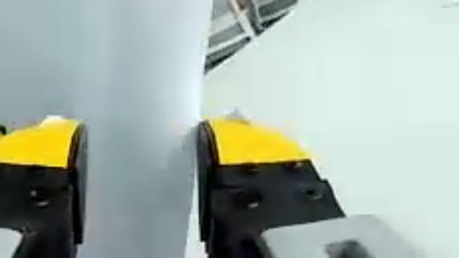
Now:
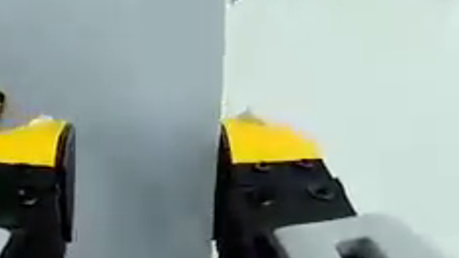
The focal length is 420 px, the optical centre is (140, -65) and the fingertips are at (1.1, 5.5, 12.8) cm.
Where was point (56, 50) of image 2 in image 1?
[52, 81]
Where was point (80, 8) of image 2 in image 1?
[70, 43]
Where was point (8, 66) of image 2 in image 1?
[15, 103]
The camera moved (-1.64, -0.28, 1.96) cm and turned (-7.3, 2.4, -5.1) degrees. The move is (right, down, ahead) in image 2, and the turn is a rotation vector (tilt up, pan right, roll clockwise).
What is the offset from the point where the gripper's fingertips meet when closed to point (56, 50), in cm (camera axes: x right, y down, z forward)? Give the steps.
Same point in image 1: (52, 81)
Lens distortion: too large to triangulate
Estimated depth ≈ 16.5 cm
Right of the camera ≈ -3.4 cm
Down from the camera ≈ 4.7 cm
From the fingertips = (right, down, depth) − fingertips = (-3.4, 4.7, 16.5) − (1.1, 5.5, 12.8) = (-4.5, -0.8, 3.7) cm
Between the fingers? no
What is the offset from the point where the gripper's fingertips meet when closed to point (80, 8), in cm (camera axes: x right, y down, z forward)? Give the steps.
Same point in image 1: (70, 43)
Lens distortion: small
With the camera's turn undone = (70, 43) rotated by (7.3, -2.4, 5.1) degrees = (47, -19)
Disparity in x = 47 − 80 = -33 px
Pixels from centre = 47 − 140 = -93 px
Depth = (focal length × move right − pixels from centre × move ahead) ÷ disparity = (420 × (-1.64) − (-93) × 1.96) ÷ (-33) = (-688.8 − (-182.28)) ÷ (-33) = -506.52 ÷ (-33) = 15.3 cm
Right of the camera = (x − centre x) × depth ÷ focal length = (80 − 140) × 15.3 ÷ 420 = -2.2 cm
Down from the camera = (y − centre y) × depth ÷ focal length = (8 − (-65)) × 15.3 ÷ 420 = 2.7 cm
From the fingertips = (right, down, depth) − fingertips = (-2.2, 2.7, 15.3) − (1.1, 5.5, 12.8) = (-3.3, -2.8, 2.5) cm
Between the fingers? no
